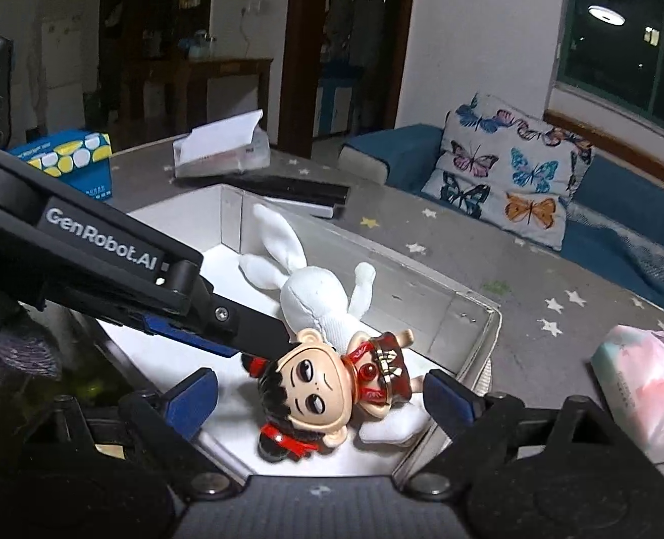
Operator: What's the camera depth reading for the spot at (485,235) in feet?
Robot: The camera is separated from the spot at (485,235) by 1.6 feet.
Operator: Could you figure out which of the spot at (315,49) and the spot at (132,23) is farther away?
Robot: Measured from the camera, the farther of the spot at (315,49) and the spot at (132,23) is the spot at (132,23).
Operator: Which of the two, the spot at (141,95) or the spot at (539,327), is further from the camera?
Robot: Of the spot at (141,95) and the spot at (539,327), the one sitting further away is the spot at (141,95).
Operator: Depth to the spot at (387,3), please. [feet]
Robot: Measured from the camera, the spot at (387,3) is 10.0 feet away.
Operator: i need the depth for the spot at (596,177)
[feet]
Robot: The estimated depth of the spot at (596,177) from the camera is 4.4 feet.
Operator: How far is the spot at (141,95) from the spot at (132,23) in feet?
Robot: Between the spot at (141,95) and the spot at (132,23), the distance is 2.9 feet.
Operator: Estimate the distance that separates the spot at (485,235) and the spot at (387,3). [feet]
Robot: The 3D distance between the spot at (485,235) and the spot at (387,3) comes to 12.0 feet.
